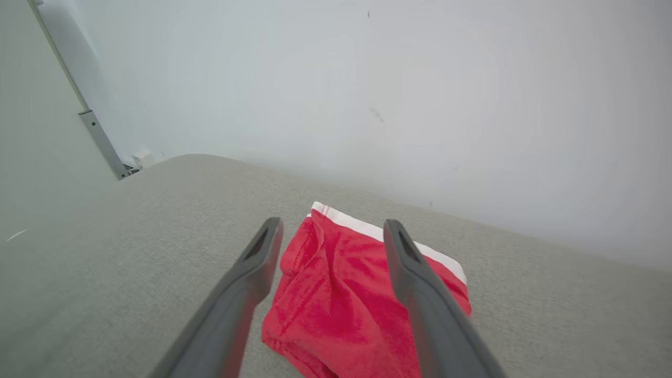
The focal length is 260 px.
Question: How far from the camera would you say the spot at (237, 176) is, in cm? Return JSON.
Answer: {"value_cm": 44.8}

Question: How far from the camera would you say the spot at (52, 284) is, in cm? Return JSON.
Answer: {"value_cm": 28.0}

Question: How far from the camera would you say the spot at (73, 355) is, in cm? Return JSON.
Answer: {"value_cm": 21.7}

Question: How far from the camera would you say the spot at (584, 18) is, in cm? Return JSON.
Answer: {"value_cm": 28.9}

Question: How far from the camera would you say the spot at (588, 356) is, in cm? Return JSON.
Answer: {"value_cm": 19.7}

